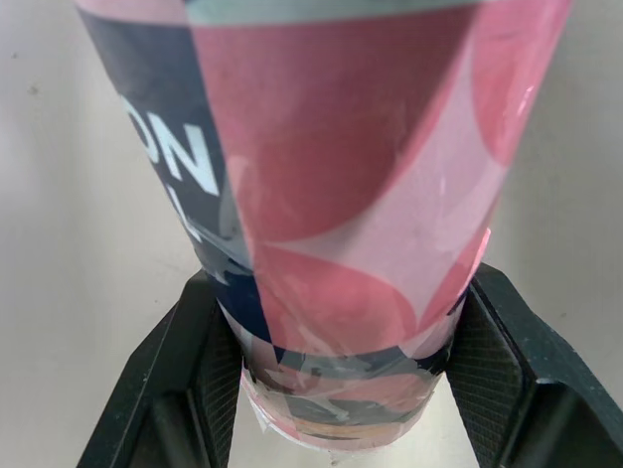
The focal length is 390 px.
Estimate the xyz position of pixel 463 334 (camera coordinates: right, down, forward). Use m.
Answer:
(0.029, 0.019, 0.073)

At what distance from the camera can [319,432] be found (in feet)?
0.256

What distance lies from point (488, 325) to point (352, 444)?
0.039 meters

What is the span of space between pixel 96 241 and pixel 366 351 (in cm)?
11.0

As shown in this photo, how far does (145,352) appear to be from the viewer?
64 mm

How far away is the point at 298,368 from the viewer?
6.4cm

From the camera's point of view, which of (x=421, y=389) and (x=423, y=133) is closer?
(x=423, y=133)

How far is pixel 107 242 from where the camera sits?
13.2 centimetres

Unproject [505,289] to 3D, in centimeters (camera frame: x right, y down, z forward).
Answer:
(3.5, 1.0, 7.1)

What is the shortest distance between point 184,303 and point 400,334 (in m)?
0.038

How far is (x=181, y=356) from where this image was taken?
0.201ft

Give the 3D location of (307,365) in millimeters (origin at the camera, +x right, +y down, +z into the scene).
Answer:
(-1, 21, 63)

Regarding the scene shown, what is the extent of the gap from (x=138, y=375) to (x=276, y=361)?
0.022 m

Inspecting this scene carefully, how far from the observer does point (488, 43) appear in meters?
0.048

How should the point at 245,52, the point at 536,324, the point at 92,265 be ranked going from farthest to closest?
the point at 92,265, the point at 536,324, the point at 245,52

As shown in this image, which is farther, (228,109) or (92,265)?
(92,265)

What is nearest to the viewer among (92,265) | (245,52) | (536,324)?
(245,52)

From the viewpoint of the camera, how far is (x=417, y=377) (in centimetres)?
7.1

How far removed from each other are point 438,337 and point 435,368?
1.2 centimetres

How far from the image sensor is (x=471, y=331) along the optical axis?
70 millimetres

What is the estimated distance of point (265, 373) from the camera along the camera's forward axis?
6.9cm

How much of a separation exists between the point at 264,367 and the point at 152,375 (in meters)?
0.018

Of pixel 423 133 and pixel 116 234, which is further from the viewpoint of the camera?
pixel 116 234
